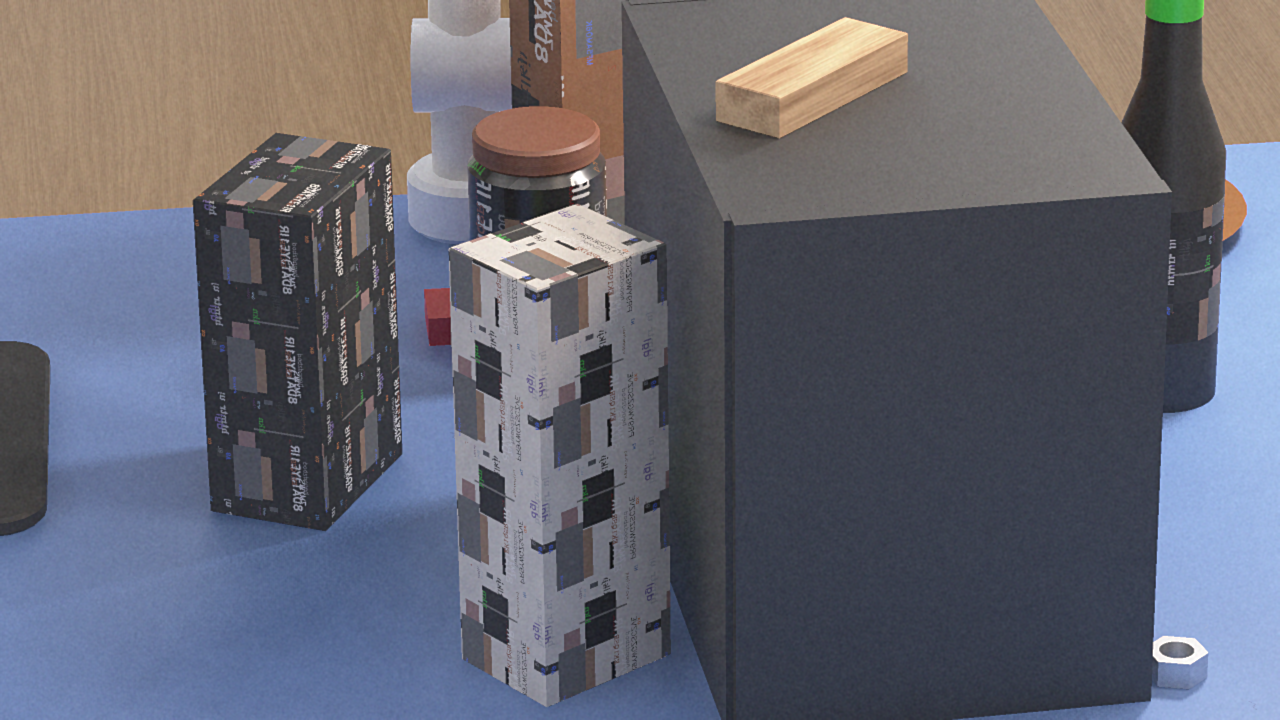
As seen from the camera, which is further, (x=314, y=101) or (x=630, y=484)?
(x=314, y=101)

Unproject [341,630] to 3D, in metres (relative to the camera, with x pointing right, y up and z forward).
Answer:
(-0.144, -0.130, 2.170)

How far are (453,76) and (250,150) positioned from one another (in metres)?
2.181

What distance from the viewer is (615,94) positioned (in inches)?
96.11

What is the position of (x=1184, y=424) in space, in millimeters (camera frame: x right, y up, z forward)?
(286, -34, 2365)

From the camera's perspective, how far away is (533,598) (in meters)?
2.080

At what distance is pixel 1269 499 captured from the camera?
228.5 centimetres

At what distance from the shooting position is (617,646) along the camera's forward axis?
2.117m

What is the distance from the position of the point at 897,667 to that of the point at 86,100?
2901 mm

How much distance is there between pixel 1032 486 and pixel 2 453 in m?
0.584

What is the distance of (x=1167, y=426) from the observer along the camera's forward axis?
2363 mm

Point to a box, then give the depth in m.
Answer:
(298,329), 2.221 m

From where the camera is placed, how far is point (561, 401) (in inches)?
80.33

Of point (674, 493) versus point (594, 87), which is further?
point (594, 87)

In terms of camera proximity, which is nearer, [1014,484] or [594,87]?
[1014,484]

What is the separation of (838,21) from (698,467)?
0.734 ft

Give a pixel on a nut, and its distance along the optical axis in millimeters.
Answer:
(1178,662), 2103 millimeters

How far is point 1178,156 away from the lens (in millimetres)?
2319

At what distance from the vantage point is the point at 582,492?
2.068 m
